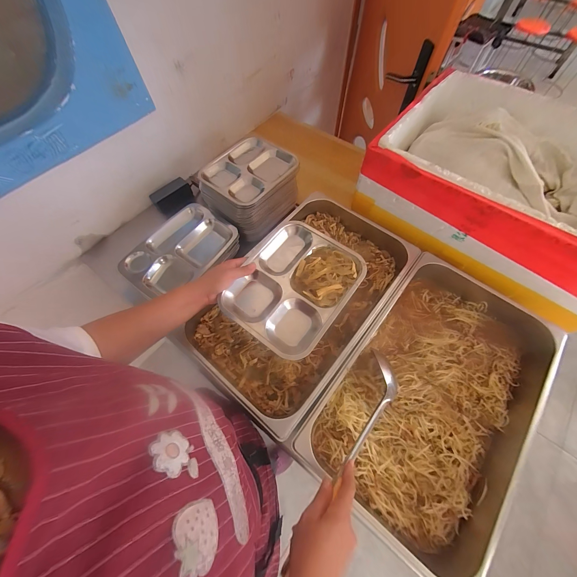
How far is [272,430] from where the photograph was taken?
43.6 cm

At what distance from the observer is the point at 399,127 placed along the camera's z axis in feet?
1.866

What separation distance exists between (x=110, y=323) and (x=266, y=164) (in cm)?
59.0

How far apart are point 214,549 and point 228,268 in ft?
1.201

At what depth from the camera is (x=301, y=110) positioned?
132.9 cm

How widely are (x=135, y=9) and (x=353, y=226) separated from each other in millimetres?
765

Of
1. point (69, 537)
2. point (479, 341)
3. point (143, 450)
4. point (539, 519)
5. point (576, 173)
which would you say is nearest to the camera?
point (69, 537)

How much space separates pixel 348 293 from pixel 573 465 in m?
1.574

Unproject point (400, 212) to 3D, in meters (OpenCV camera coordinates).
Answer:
(0.276, -0.189, 0.607)

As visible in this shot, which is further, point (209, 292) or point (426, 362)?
point (426, 362)

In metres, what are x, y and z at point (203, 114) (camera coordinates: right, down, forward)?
(-0.289, -0.595, 0.838)

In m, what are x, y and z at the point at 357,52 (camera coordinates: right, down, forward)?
(0.349, -1.191, 1.240)

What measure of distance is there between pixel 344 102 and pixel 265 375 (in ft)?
5.291

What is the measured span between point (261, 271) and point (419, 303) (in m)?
0.409

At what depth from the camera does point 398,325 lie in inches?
23.18

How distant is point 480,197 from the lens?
0.474 meters

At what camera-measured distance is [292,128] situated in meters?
1.013

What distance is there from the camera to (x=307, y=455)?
16.61 inches

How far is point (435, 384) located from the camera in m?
0.526

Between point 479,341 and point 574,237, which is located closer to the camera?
point 574,237

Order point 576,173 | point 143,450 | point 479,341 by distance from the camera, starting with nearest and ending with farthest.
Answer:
point 143,450
point 479,341
point 576,173

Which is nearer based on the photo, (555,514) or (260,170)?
(260,170)

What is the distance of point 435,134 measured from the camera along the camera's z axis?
644 millimetres
